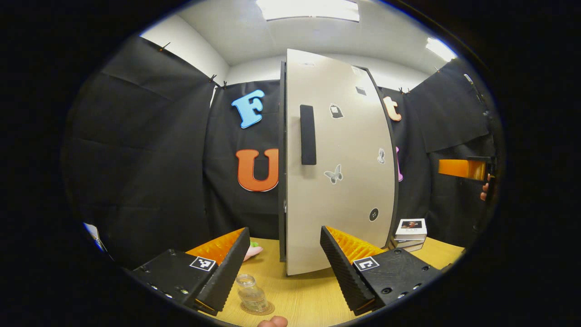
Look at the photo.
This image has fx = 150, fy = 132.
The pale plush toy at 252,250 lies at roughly 49.0 centimetres from the camera.
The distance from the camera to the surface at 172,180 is 61.0 centimetres.
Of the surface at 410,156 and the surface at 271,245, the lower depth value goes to the surface at 271,245.
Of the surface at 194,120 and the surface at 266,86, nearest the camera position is the surface at 194,120.
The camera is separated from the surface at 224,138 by 91.2 centimetres.
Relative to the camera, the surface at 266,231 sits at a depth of 79.2 centimetres.
